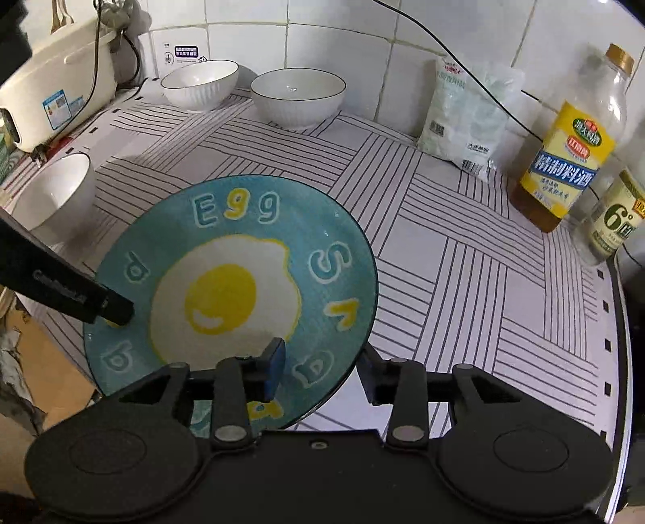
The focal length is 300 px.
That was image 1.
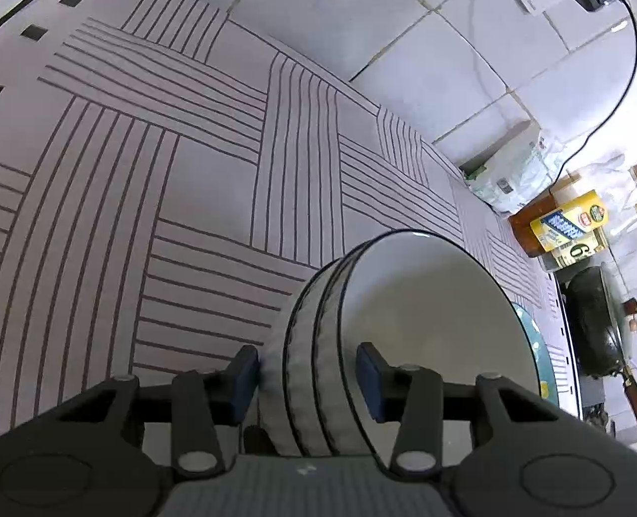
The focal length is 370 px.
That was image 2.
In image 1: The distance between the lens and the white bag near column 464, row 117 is 279 millimeters.
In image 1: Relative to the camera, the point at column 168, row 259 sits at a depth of 194 millimeters.
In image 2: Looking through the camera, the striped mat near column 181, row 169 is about 188 millimeters away.
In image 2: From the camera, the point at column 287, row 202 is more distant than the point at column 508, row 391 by 151 millimeters.
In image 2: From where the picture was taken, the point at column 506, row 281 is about 435 millimeters away.
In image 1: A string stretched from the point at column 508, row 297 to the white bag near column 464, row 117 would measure 204 millimeters.
